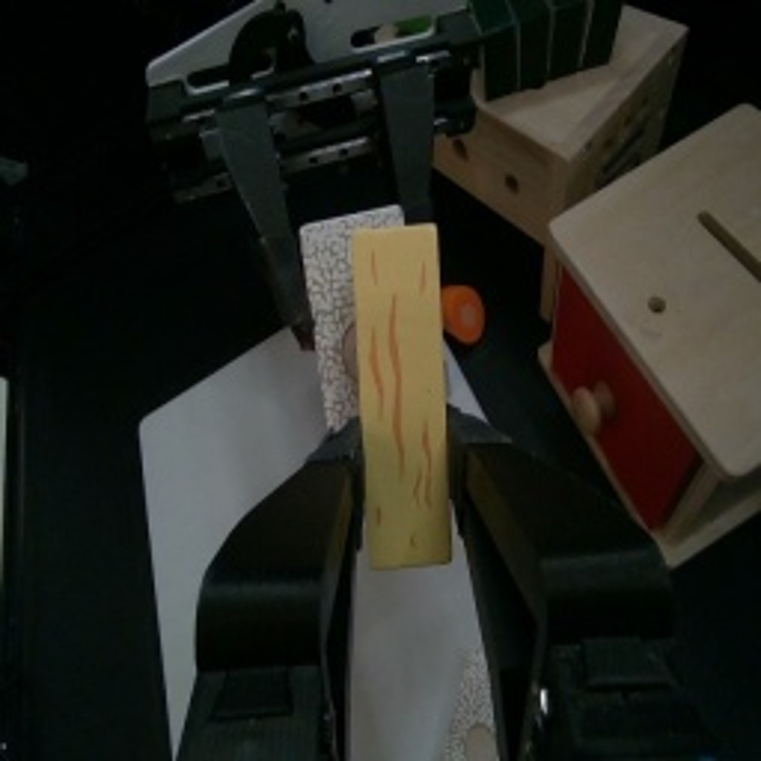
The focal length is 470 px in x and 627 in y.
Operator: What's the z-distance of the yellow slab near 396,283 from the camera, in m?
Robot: 0.131 m or so.
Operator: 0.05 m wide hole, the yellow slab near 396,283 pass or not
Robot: yes
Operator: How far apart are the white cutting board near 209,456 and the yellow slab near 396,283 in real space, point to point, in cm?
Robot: Approximately 30.4 cm.
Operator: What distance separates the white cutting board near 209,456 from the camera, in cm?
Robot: It's roughly 38.8 cm from the lens.
